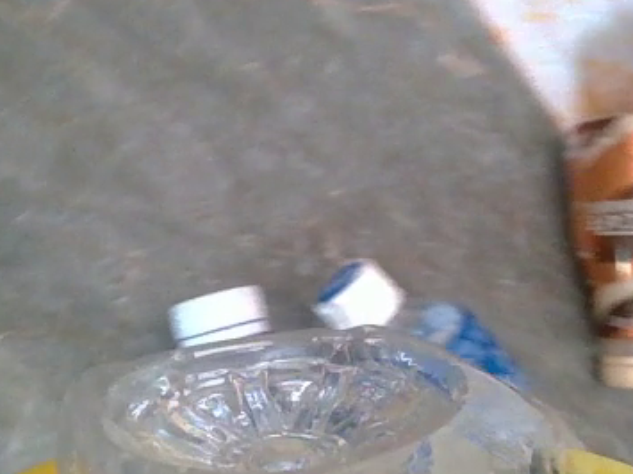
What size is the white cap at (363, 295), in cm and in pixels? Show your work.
Physical span: about 3.1 cm
Edges: (333, 326), (386, 273)
Span in pixels = sqrt((386 - 333)^2 + (326 - 273)^2) = 75 px
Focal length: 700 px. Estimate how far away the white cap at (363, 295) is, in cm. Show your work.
Depth = focal length * physical span / span in pixels = 700 * 3.1 / 75 = 28.9 cm
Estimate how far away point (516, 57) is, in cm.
46.9
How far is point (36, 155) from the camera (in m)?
0.27
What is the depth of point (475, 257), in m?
0.39
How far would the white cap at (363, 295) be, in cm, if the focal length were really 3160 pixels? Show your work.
Depth = focal length * physical span / span in pixels = 3160 * 3.1 / 75 = 130.6 cm
